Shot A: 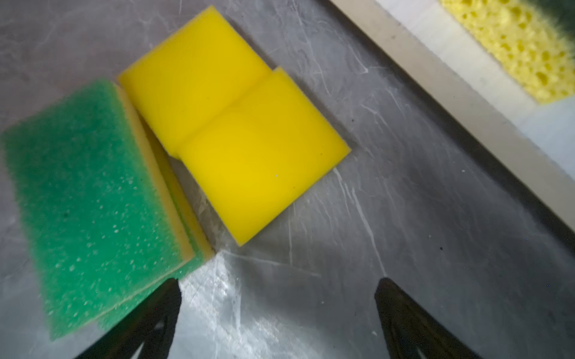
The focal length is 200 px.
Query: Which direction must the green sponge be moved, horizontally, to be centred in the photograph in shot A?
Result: right
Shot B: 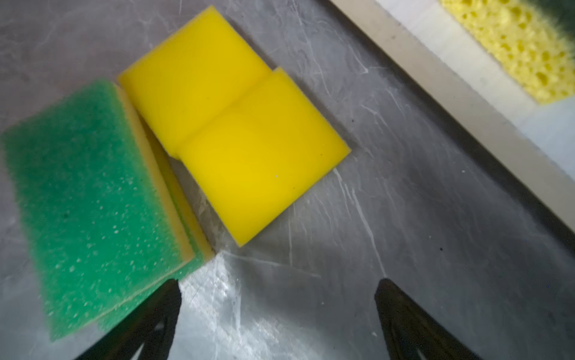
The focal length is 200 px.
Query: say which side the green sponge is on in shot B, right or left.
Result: left
